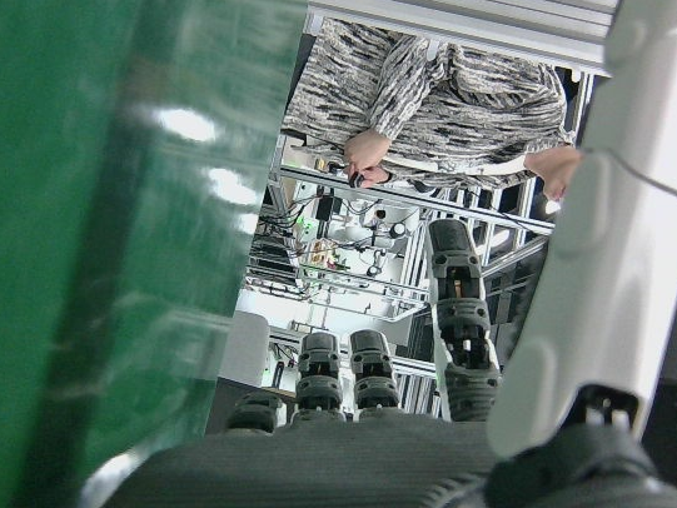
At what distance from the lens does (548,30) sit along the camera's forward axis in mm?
511

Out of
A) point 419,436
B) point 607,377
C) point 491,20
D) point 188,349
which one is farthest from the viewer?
point 491,20

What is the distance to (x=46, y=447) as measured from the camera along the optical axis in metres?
0.083

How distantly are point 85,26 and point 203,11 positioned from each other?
0.160 ft

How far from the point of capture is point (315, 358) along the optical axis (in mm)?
234

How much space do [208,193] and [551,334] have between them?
0.343 feet

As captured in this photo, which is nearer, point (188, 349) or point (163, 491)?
point (163, 491)

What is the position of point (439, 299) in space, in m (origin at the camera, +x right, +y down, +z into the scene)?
(0.035, 0.016, 0.198)

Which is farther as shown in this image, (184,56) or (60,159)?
(184,56)

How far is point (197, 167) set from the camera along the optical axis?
0.437ft

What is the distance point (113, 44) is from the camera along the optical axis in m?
0.076

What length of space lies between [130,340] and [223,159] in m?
0.070

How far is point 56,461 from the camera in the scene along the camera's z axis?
0.288 ft

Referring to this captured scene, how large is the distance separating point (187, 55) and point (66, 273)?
0.165 ft

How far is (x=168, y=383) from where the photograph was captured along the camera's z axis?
15.3 cm

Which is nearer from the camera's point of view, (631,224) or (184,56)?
(631,224)

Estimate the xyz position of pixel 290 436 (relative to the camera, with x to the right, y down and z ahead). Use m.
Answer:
(-0.008, 0.029, 0.093)

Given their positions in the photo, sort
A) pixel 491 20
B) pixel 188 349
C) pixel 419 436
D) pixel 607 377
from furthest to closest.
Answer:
pixel 491 20, pixel 188 349, pixel 419 436, pixel 607 377

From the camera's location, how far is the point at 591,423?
68mm

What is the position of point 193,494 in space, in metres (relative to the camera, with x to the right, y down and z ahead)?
(-0.020, 0.034, 0.080)

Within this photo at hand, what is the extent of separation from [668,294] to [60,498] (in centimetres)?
9.6

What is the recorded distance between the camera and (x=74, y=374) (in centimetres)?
8.6

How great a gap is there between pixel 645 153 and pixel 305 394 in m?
0.170
